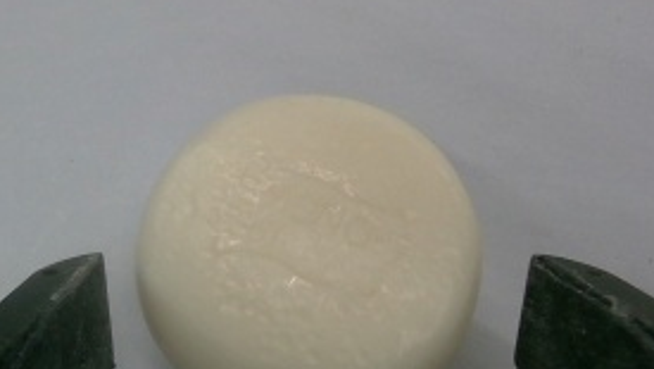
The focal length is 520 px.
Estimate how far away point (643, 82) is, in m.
0.134
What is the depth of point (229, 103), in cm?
14.3
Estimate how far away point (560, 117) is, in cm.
13.2
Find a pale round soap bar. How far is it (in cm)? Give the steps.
Pixel: (310, 253)
Opposite edges: (144, 230), (473, 296)
Size in pixels = sqrt((473 - 144)^2 + (296 - 230)^2) = 336 px
True size: about 6.0 cm
Depth = focal length * true size / size in pixels = 520 * 6.0 / 336 = 9.3 cm
